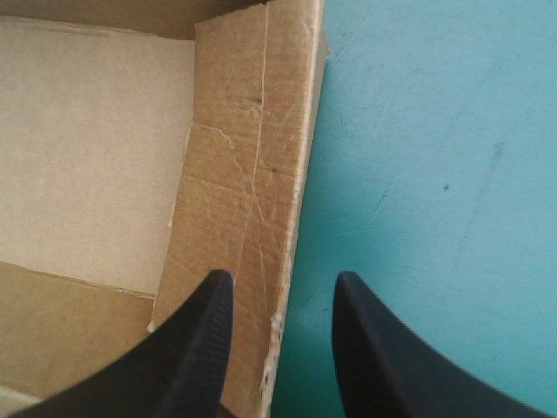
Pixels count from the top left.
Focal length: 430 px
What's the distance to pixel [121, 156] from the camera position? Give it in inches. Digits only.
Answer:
11.4
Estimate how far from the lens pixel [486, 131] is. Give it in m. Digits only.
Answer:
0.264
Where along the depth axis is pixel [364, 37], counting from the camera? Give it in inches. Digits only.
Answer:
10.9
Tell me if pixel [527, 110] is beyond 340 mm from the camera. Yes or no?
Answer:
No.
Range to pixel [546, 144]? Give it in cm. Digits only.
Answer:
25.9
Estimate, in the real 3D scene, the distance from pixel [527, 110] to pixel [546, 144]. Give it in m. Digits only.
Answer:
0.024
